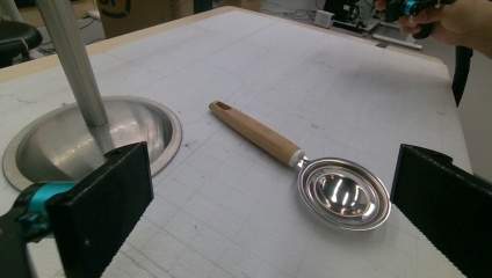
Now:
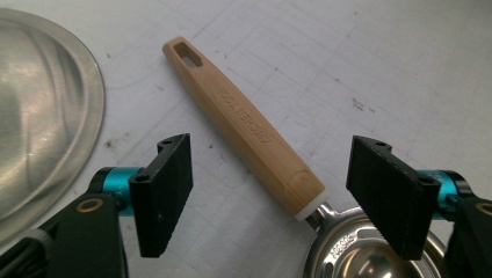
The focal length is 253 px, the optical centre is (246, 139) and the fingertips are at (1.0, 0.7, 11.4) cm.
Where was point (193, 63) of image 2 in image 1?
[226, 109]
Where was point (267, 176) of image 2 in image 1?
[272, 146]
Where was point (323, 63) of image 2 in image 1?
[293, 111]
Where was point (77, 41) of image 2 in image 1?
[164, 106]
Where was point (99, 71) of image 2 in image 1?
[176, 117]
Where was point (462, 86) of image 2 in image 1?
[370, 117]
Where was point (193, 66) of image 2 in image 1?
[226, 111]
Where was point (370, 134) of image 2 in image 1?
[325, 138]
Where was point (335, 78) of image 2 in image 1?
[301, 116]
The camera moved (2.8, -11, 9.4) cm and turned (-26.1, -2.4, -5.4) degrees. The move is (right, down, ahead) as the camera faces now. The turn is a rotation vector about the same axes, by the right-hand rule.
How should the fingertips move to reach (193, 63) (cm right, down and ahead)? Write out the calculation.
In image 1: (226, 109)
Lens distortion: small
With the camera's turn undone = (226, 109) rotated by (26.1, 2.4, 5.4) degrees = (244, -26)
Shift in y = -26 − 63 = -89 px
Pixels from centre = -26 − 139 = -165 px
Depth = (focal length × move down − pixels from centre × move ahead) / shift = (253 × (-11) − (-165) × 9.4) / (-89) = (-2783 − (-1551)) / (-89) = -1232 / (-89) = 13.8 cm
Right of the camera = (x − centre x) × depth / focal length = (193 − 246) × 13.8 / 253 = -2.9 cm
Down from the camera = (y − centre y) × depth / focal length = (63 − 139) × 13.8 / 253 = -4.1 cm
Offset = (right, down, depth) − fingertips = (-2.9, -4.1, 13.8) − (1.0, 0.7, 11.4) = (-3.9, -4.8, 2.4) cm
If I closed now, would that point be between the fingertips? no
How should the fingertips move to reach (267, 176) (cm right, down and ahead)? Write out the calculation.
In image 1: (272, 146)
Lens distortion: small
With the camera's turn undone = (272, 146) rotated by (26.1, 2.4, 5.4) degrees = (291, 27)
Shift in y = 27 − 176 = -149 px
Pixels from centre = 27 − 139 = -112 px
Depth = (focal length × move down − pixels from centre × move ahead) / shift = (253 × (-11) − (-112) × 9.4) / (-149) = (-2783 − (-1052.8)) / (-149) = -1730.2 / (-149) = 11.6 cm
Right of the camera = (x − centre x) × depth / focal length = (267 − 246) × 11.6 / 253 = 1.0 cm
Down from the camera = (y − centre y) × depth / focal length = (176 − 139) × 11.6 / 253 = 1.7 cm
Offset = (right, down, depth) − fingertips = (1.0, 1.7, 11.6) − (1.0, 0.7, 11.4) = (0.0, 1.0, 0.2) cm
If I closed now, would that point be between the fingertips? yes
